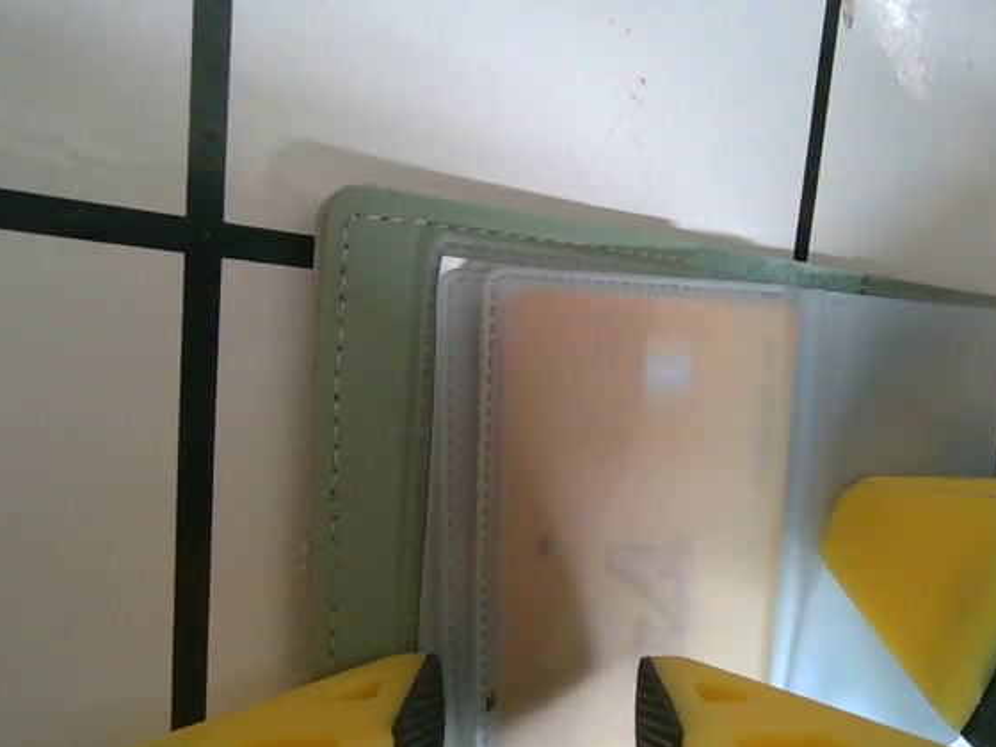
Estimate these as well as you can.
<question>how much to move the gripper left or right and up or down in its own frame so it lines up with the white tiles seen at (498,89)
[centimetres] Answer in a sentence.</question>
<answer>The sideways and vertical offset from the gripper's axis to the white tiles seen at (498,89) is 1 cm to the left and 7 cm up.</answer>
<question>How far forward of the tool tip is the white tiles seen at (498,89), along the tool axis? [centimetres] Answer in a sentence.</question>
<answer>The white tiles seen at (498,89) lie ahead of the gripper tips, along the gripper axis, by 4 cm.</answer>
